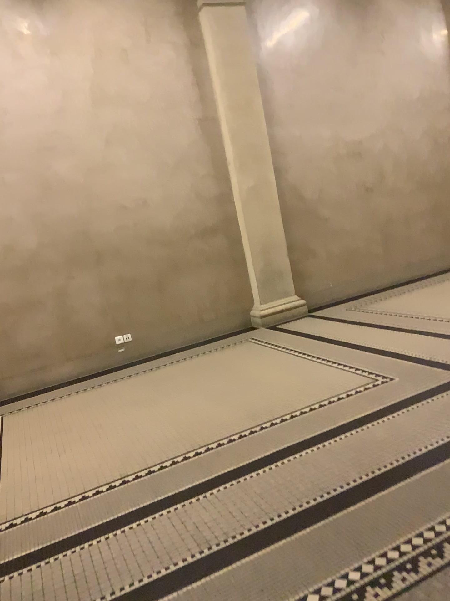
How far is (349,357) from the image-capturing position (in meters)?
4.56

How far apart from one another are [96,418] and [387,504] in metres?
2.63

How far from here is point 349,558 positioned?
1.96 metres

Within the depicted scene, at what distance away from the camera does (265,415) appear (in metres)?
3.56

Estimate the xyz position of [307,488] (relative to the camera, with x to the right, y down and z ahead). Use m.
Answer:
(0.42, 0.97, 2.49)

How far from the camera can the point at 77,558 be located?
7.51ft

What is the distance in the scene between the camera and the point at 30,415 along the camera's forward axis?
4.60m

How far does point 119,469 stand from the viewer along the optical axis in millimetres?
3135

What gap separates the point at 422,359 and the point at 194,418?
1.92 metres

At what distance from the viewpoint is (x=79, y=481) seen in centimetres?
307

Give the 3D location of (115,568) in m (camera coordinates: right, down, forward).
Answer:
(-0.47, 1.19, 2.16)

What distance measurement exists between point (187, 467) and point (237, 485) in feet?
1.44

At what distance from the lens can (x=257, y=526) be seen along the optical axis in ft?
7.44

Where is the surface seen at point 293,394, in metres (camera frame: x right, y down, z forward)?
(0.54, 0.78, 3.87)

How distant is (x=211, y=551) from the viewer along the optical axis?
215 centimetres

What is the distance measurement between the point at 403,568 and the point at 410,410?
56.0 inches
